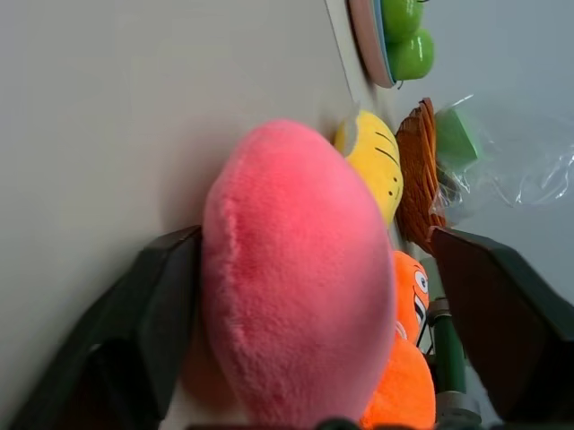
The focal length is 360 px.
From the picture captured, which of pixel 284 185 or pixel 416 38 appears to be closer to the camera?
pixel 284 185

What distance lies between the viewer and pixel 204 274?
0.273 feet

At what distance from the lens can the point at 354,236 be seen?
0.094m

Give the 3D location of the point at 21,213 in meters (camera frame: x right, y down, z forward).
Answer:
(-0.050, 0.000, 0.066)

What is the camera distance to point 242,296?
0.076 metres

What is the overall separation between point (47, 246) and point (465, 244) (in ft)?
0.306

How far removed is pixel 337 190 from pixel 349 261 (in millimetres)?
20

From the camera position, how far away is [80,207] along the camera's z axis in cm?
7.5

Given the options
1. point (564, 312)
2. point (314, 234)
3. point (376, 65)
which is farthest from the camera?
point (376, 65)

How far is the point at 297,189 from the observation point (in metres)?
0.088

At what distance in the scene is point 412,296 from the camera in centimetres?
28.4

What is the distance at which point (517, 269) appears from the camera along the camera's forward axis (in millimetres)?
72

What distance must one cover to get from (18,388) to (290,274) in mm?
56

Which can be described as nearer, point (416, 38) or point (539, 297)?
point (539, 297)

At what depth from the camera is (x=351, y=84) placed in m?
0.346

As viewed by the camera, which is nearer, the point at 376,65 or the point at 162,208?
the point at 162,208

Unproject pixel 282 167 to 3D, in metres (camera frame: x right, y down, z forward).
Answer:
(-0.001, -0.012, 0.089)

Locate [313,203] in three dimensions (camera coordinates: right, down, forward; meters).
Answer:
(0.007, -0.003, 0.089)

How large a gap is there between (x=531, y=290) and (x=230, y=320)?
6.0cm

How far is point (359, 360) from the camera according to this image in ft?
0.286

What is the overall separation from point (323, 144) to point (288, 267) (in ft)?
0.146

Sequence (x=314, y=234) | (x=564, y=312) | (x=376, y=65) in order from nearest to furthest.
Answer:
(x=564, y=312) < (x=314, y=234) < (x=376, y=65)
